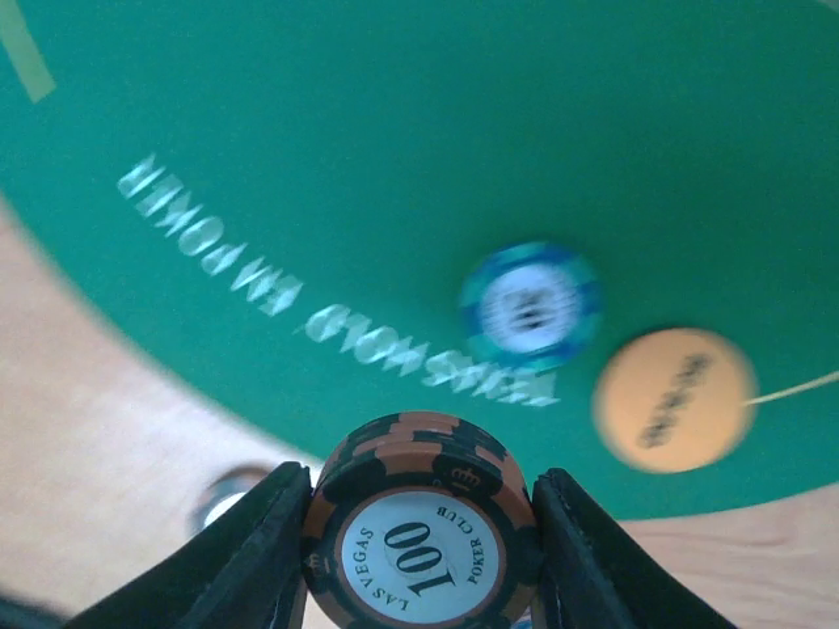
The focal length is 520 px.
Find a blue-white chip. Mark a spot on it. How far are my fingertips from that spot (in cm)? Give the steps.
Where the fingertips would meet: at (425, 495), depth ≈ 9.5 cm
Blue-white chip: at (531, 307), depth ≈ 16.1 cm
Ahead = object depth − fingertip depth = 16.1 − 9.5 = 6.6 cm
Right of the fingertips ≈ 3.4 cm
Down from the fingertips ≈ -3.6 cm
Distance = √(ahead² + right² + down²) = √(6.6² + 3.4² + (-3.6)²) = 8.3 cm
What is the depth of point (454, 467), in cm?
7.9
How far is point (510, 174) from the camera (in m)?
0.17
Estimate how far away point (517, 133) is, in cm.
16.9
